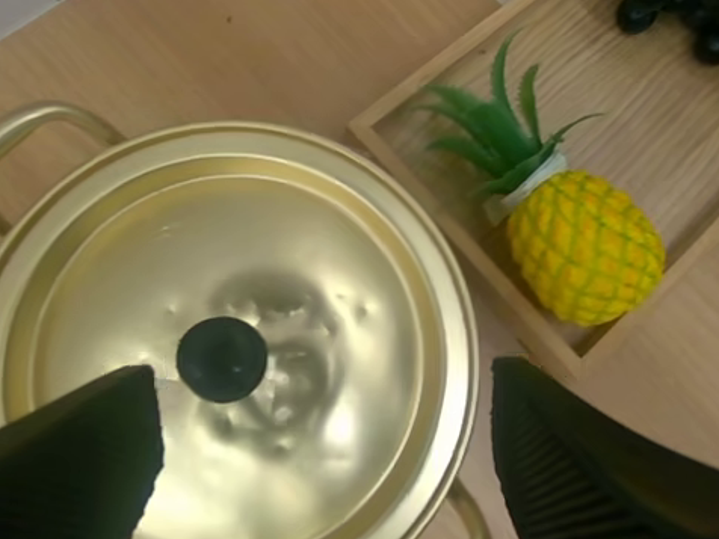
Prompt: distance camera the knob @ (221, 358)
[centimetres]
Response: 17.5 cm or so.

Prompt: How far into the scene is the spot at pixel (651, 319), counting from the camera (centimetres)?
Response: Around 29.3 cm.

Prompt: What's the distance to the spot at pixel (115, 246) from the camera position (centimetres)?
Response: Depth: 20.8 cm.

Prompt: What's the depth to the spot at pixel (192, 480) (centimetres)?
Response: Estimated at 19.6 cm.

